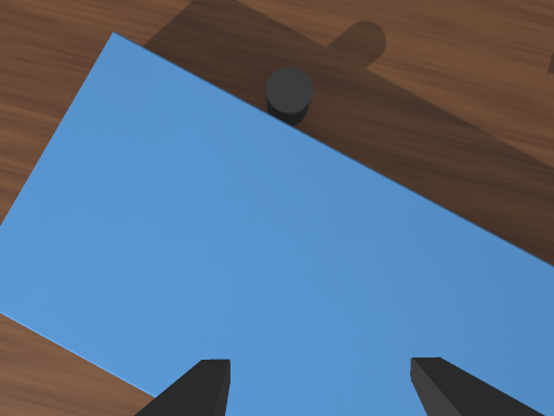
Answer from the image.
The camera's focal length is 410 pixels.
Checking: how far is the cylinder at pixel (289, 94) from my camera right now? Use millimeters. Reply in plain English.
Roughly 161 mm from the viewpoint.
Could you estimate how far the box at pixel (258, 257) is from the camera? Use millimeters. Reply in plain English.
It's roughly 156 mm from the lens.
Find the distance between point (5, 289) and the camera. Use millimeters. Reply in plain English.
154 mm or so.
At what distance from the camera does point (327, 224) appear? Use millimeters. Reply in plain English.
Approximately 157 mm.
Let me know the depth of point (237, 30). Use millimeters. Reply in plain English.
184 mm from the camera.
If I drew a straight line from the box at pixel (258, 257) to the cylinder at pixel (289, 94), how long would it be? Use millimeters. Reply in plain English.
Looks like 65 mm.
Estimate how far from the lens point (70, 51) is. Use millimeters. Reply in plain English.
Roughly 183 mm.
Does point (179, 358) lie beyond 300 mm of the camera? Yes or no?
No.
